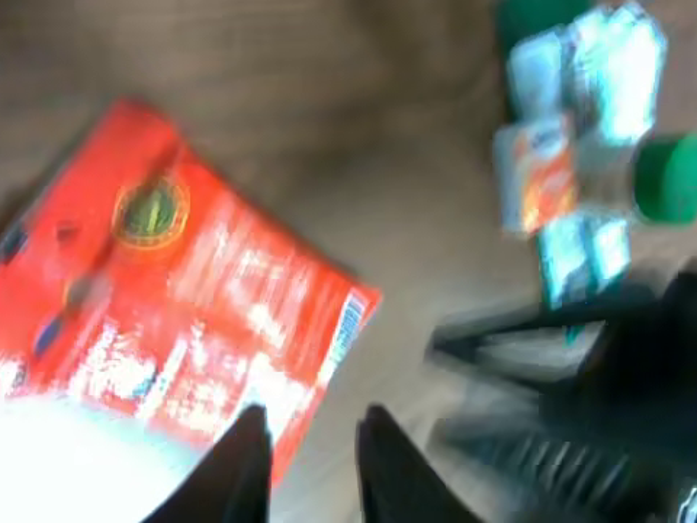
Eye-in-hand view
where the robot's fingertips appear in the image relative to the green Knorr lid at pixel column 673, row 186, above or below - below
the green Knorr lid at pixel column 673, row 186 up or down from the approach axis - down
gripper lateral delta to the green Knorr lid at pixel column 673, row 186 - 25.0 cm right
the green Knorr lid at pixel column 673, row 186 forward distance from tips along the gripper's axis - 24.2 cm
